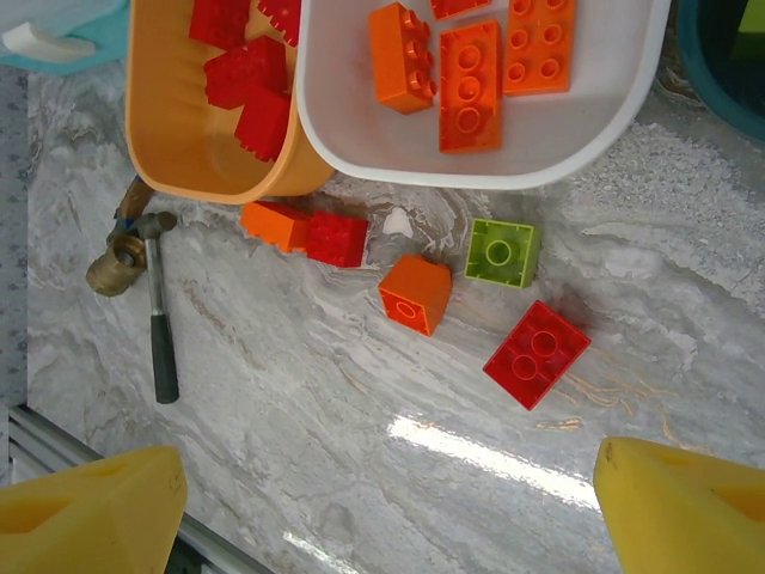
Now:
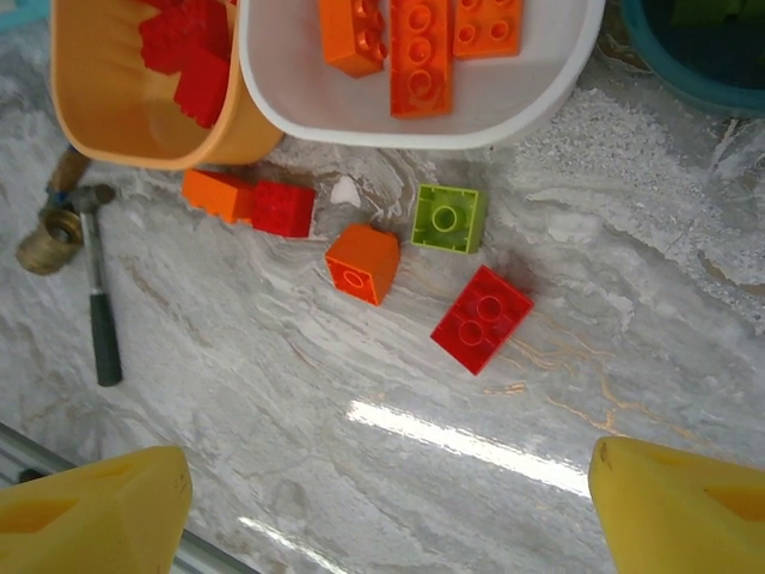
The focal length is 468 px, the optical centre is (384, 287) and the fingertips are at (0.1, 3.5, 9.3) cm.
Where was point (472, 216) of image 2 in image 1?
[527, 251]
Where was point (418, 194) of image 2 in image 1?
[472, 228]
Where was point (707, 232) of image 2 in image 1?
out of view
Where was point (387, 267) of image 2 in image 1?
[440, 298]
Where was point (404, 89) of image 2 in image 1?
[453, 125]
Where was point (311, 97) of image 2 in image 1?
[363, 135]
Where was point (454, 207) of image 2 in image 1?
[508, 241]
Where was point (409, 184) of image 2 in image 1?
[461, 216]
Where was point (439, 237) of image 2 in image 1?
[492, 270]
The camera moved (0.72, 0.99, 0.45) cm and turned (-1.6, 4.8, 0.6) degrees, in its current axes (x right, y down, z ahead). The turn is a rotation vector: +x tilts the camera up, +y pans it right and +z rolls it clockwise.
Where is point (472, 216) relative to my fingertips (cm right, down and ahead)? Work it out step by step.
Same point in image 1: (527, 251)
Lens distortion: small
Without the rotation = (527, 251) rotated by (1.6, -4.8, -0.6) degrees = (485, 237)
Shift in y = 237 − 216 = 21 px
Pixels from centre = 237 − 287 = -50 px
Depth = (focal length × move down − pixels from centre × move ahead) / shift = (468 × 0.99 − (-50) × 0.45) / 21 = (463.32 − (-22.5)) / 21 = 485.82 / 21 = 23.1 cm
Right of the camera = (x − centre x) × depth / focal length = (472 − 384) × 23.1 / 468 = 4.3 cm
Down from the camera = (y − centre y) × depth / focal length = (216 − 287) × 23.1 / 468 = -3.5 cm
From the fingertips = (right, down, depth) − fingertips = (4.3, -3.5, 23.1) − (0.1, 3.5, 9.3) = (4.2, -7.0, 13.8) cm
Would closing now pinch that exact spot? no
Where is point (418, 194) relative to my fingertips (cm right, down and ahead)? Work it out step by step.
Same point in image 1: (472, 228)
Lens distortion: small
Without the rotation = (472, 228) rotated by (1.6, -4.8, -0.6) degrees = (432, 215)
Shift in y = 215 − 194 = 21 px
Pixels from centre = 215 − 287 = -72 px
Depth = (focal length × move down − pixels from centre × move ahead) / shift = (468 × 0.99 − (-72) × 0.45) / 21 = (463.32 − (-32.4)) / 21 = 495.72 / 21 = 23.6 cm
Right of the camera = (x − centre x) × depth / focal length = (418 − 384) × 23.6 / 468 = 1.7 cm
Down from the camera = (y − centre y) × depth / focal length = (194 − 287) × 23.6 / 468 = -4.7 cm
From the fingertips = (right, down, depth) − fingertips = (1.7, -4.7, 23.6) − (0.1, 3.5, 9.3) = (1.6, -8.2, 14.3) cm
Would closing now pinch that exact spot? no
